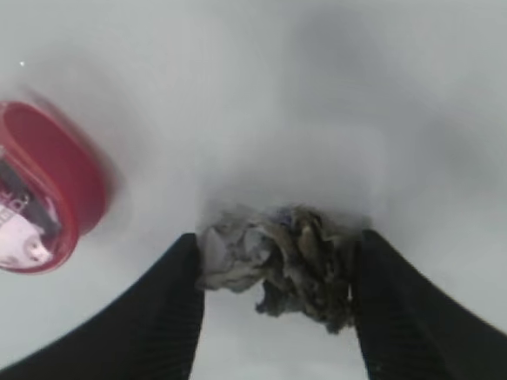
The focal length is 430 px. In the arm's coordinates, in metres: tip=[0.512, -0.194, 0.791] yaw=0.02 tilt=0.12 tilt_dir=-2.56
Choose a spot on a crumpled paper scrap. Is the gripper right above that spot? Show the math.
Crumpled paper scrap: at (278, 268)
Going straight down, the gripper lands at: (276, 244)
Gap right in the picture ≈ 0.001 m
Gap up in the picture ≈ 0.001 m
Picture right, in the arm's axes = (cos(yaw), sin(yaw)) = (cos(0.02), sin(0.02)) = (1.000, 0.020)
Picture up, in the arm's axes = (-sin(yaw), cos(yaw)) = (-0.020, 1.000)
Move = gap right × picture right + gap up × picture up = 0.001 × (1.000, 0.020) + 0.001 × (-0.020, 1.000) = (0.001, 0.001) m
Goal = tip + move = (0.512, -0.194) + (0.001, 0.001) = (0.513, -0.193) m
Distance to move = √(0.001² + 0.001²) = 0.001 m
Lined up (within 0.02 m)? 0.001 < 0.02, so yes
